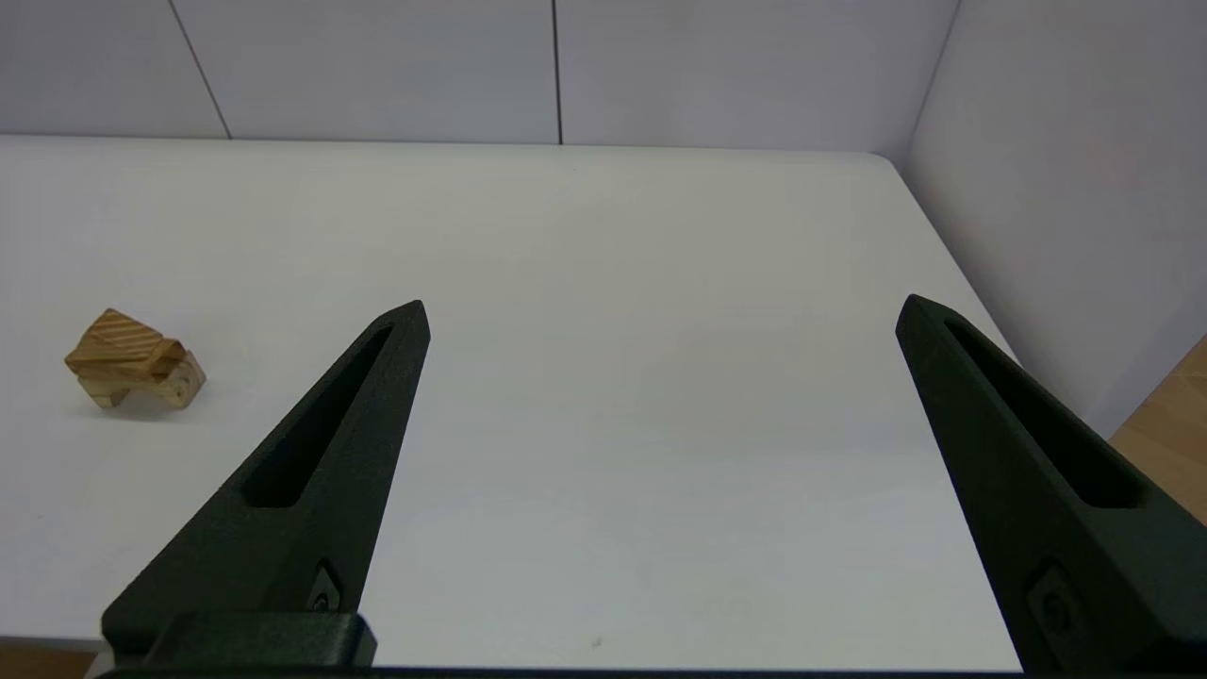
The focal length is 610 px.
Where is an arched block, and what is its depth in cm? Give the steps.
Pixel: (182, 388)
Edge pixels: (85, 333), (183, 408)
Size in pixels = sqrt((183 - 85)^2 + (408 - 333)^2) = 123 px
True size: about 8.0 cm
Distance = focal length * true size / size in pixels = 610 * 8.0 / 123 = 39.7 cm
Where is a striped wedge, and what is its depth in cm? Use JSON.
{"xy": [124, 345], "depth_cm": 41.2}
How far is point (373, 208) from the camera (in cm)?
64.7
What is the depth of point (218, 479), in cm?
38.7
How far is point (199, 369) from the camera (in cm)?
44.3
